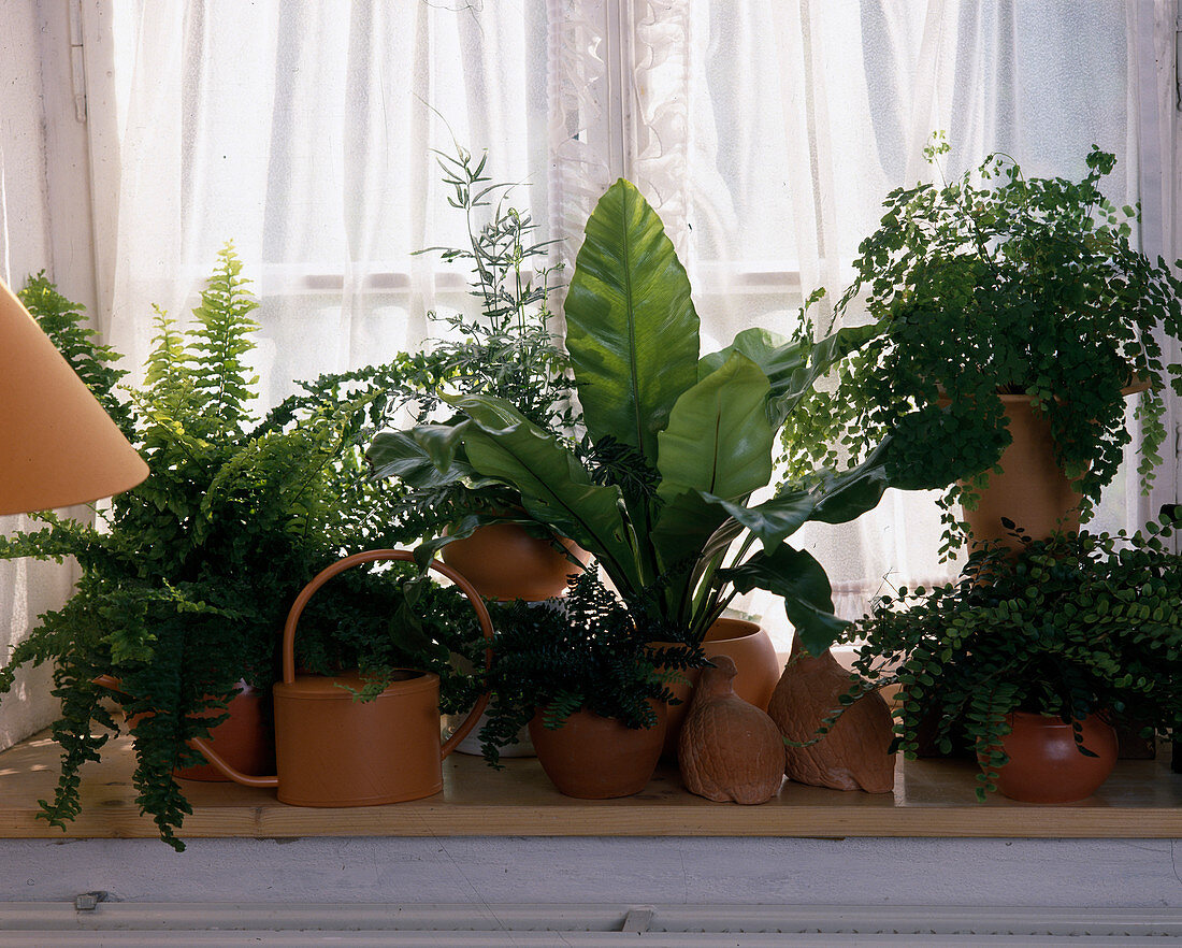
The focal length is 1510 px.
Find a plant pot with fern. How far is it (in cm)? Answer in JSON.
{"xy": [496, 371], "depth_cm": 169.6}
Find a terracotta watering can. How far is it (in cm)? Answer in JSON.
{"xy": [357, 730], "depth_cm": 153.0}
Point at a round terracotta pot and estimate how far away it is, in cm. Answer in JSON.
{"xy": [1025, 484], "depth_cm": 162.8}
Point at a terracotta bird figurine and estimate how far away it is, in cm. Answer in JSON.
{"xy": [729, 743], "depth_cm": 154.8}
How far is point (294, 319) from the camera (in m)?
1.892
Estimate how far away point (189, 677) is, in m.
1.499
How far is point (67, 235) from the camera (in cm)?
185.5
